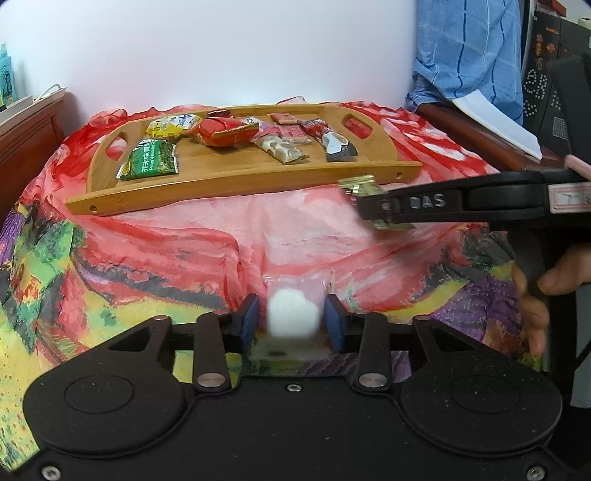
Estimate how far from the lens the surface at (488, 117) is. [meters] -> approx. 0.560 meters
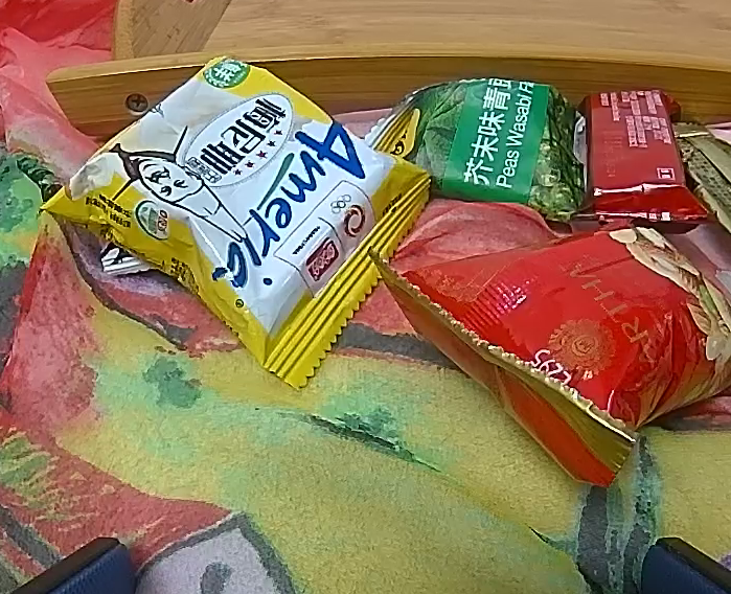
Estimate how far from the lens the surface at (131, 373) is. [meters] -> approx. 0.182 meters
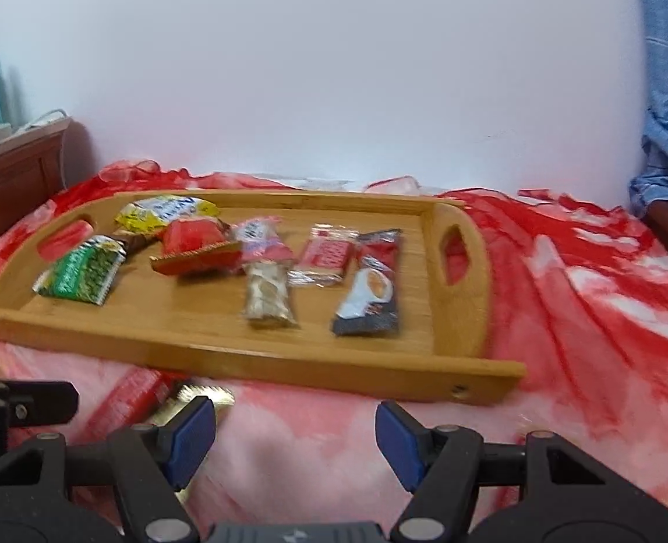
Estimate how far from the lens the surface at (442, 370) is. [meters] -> approx. 0.197 meters
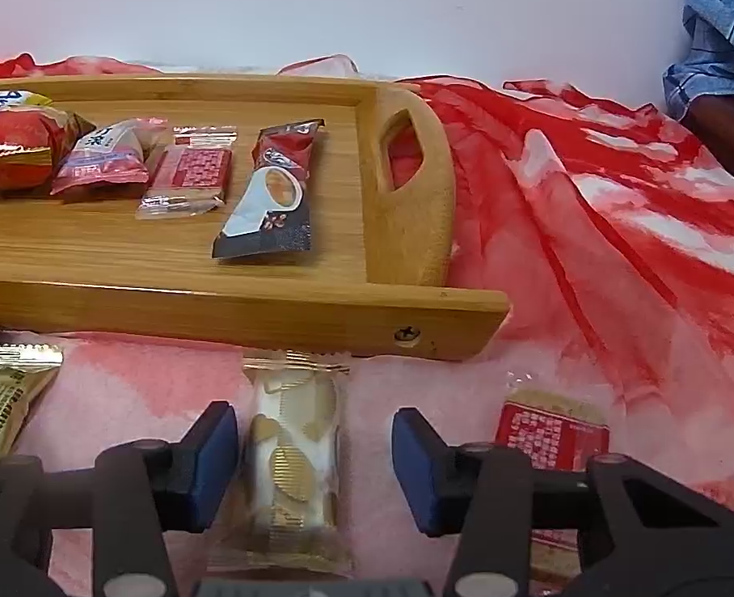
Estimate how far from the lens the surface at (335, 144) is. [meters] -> approx. 0.335 meters
